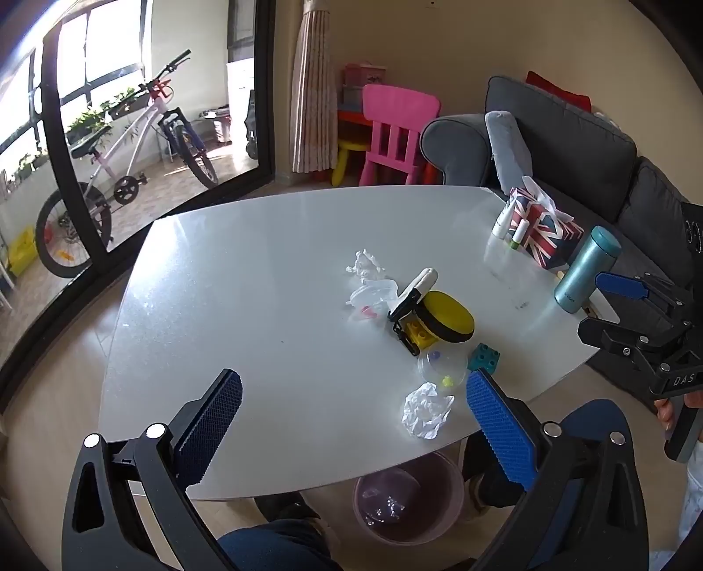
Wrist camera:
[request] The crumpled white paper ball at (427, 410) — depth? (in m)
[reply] 0.255 metres, roughly.
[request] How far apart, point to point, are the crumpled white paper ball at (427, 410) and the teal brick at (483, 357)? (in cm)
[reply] Looks like 9.6 centimetres.
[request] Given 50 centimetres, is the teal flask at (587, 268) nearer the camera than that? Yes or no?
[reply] Yes
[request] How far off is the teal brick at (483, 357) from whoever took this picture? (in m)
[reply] It's about 0.288 metres away.
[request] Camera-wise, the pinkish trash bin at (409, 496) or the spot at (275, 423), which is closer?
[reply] Looks like the spot at (275, 423).
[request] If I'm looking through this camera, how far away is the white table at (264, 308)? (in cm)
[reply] It's roughly 33.9 centimetres from the lens.
